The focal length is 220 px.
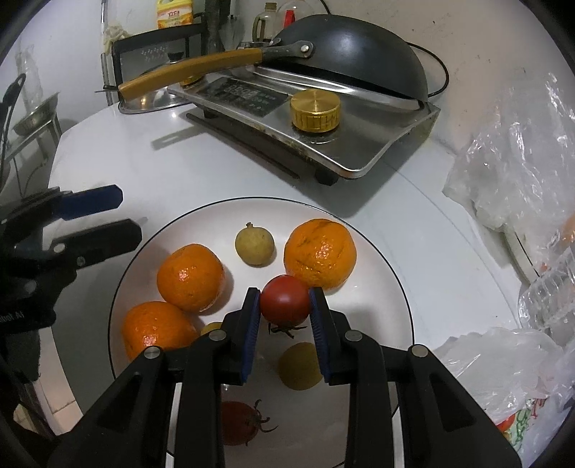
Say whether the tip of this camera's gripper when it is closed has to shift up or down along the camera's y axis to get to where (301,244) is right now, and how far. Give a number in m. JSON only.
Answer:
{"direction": "up", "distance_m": 0.031}

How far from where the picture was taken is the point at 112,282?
133 mm

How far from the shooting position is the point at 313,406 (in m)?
0.097

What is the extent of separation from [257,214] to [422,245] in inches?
6.38

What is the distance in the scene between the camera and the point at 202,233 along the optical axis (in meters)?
0.146

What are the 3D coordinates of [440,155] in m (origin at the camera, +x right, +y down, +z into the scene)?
(0.310, -0.159, 0.340)

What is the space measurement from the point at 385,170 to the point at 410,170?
0.054 meters

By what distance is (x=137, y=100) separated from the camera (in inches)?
14.35

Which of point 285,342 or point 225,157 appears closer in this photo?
point 285,342

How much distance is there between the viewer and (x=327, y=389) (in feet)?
0.341

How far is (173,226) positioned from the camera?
0.442 feet

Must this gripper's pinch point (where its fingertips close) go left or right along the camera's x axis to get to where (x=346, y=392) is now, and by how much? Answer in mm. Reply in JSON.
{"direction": "right", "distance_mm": 35}

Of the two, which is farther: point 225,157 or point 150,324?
point 225,157

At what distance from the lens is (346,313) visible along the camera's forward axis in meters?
0.136

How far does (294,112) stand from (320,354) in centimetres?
15.5

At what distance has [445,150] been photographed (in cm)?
36.8

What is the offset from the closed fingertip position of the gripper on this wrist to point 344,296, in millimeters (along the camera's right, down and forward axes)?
(39, 5, 14)

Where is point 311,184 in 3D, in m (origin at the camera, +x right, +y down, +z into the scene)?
(0.028, -0.052, 0.224)

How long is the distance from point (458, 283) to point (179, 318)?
0.774 feet

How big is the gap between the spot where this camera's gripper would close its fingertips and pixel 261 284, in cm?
2.1

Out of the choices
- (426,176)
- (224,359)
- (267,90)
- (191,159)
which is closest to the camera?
(224,359)

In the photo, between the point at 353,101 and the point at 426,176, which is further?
the point at 426,176

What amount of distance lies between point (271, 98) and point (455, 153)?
17.81 inches

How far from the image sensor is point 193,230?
14.3cm

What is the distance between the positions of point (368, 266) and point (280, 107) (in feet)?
0.505

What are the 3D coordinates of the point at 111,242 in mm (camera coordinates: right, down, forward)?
(-90, 4, 89)

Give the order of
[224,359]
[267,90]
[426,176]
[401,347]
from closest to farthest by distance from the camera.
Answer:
[224,359] → [401,347] → [267,90] → [426,176]
